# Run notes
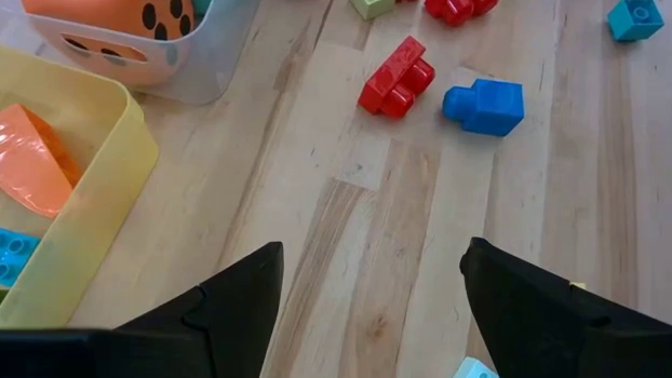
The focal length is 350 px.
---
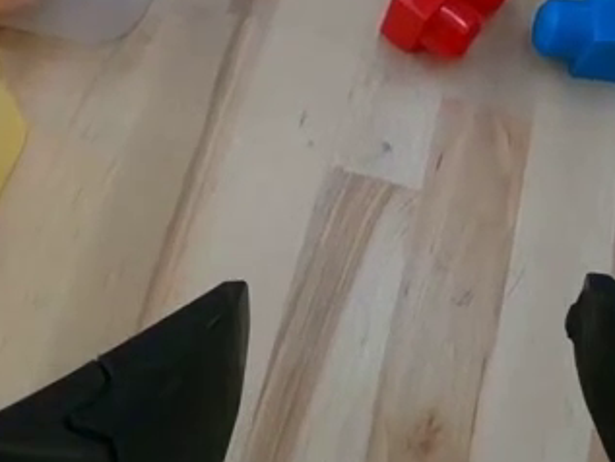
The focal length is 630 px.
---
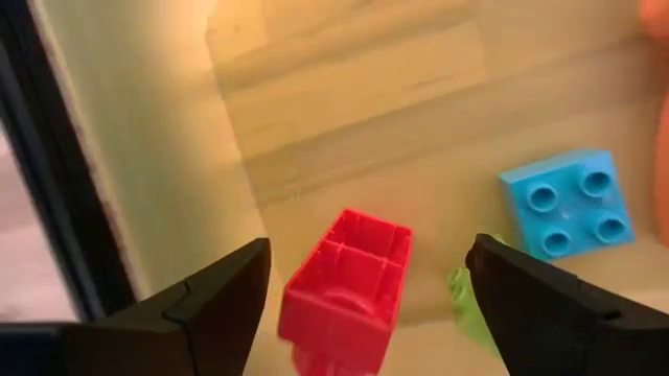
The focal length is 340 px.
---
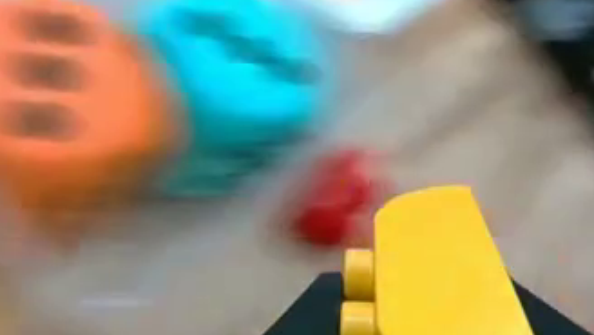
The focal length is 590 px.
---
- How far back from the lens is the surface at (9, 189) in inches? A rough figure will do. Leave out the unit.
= 8
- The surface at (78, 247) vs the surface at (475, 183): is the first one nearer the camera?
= yes
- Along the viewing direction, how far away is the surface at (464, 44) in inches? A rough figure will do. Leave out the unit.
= 21
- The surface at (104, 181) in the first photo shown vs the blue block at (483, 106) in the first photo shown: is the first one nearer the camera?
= yes
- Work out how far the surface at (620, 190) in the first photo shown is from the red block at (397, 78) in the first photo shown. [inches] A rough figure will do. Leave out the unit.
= 8
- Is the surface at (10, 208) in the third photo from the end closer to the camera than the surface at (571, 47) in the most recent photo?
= yes
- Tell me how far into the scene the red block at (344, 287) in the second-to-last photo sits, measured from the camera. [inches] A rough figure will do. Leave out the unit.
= 4
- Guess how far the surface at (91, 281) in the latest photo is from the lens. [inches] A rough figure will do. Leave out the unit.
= 11
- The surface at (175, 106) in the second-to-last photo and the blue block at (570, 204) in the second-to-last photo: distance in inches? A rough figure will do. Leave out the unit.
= 7
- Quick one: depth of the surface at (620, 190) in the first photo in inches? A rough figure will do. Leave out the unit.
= 11
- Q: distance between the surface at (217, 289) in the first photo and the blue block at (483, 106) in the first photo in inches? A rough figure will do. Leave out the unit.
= 10
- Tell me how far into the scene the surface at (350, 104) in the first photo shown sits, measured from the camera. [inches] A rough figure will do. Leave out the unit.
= 12
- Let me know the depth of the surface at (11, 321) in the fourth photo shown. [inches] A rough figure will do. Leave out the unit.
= 10
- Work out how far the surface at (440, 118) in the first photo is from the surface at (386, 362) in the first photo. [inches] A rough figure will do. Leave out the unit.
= 8
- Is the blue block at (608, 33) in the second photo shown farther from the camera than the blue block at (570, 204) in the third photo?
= yes
